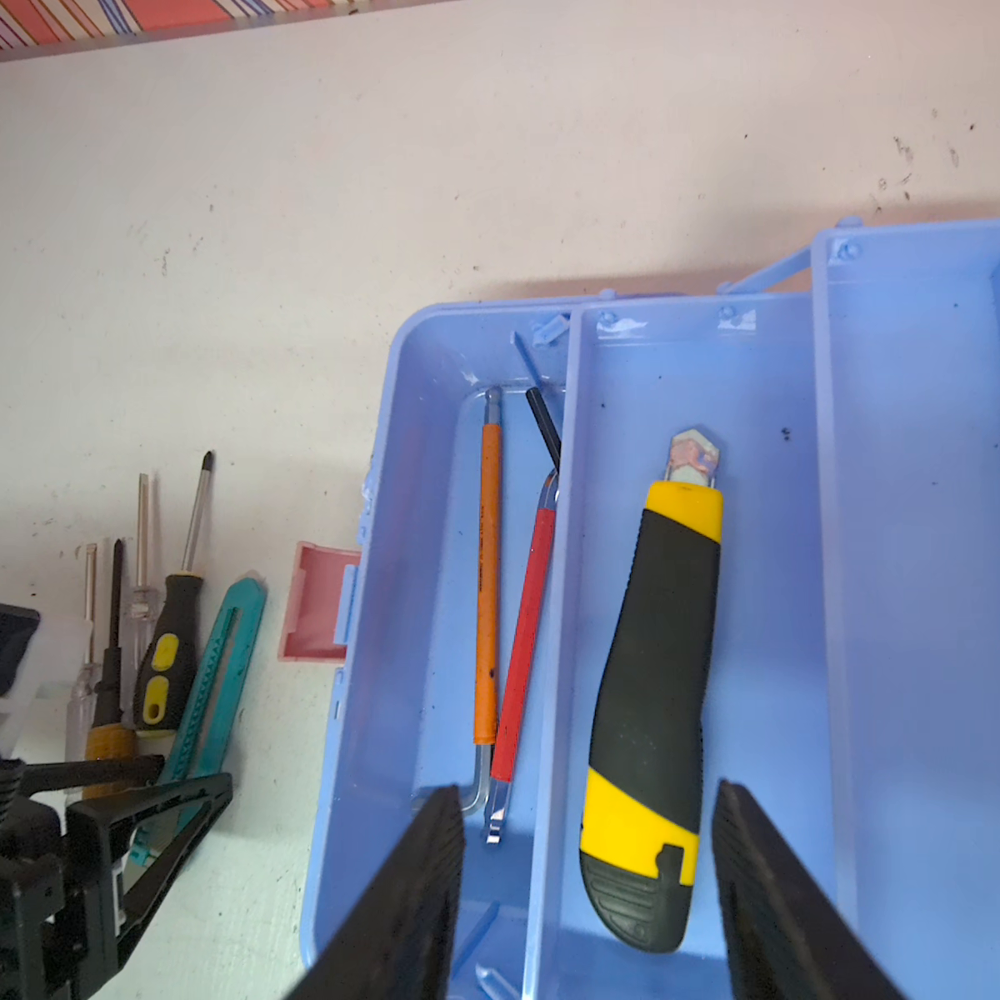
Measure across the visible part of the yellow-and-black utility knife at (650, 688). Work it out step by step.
Physical size ~ 3.5 cm
Edges: (600, 684), (703, 693)
Size in the image = sqrt((703 - 600)**2 + (693 - 684)**2) = 103 px
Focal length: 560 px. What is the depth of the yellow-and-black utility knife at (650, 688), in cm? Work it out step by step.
Depth = focal length * physical size / size in the image = 560 * 3.5 / 103 = 19.0 cm
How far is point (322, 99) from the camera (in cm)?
42.6
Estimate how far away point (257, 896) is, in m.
0.287
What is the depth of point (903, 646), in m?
0.163
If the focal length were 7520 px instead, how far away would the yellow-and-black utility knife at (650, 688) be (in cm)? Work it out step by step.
Depth = focal length * physical size / size in the image = 7520 * 3.5 / 103 = 255.5 cm
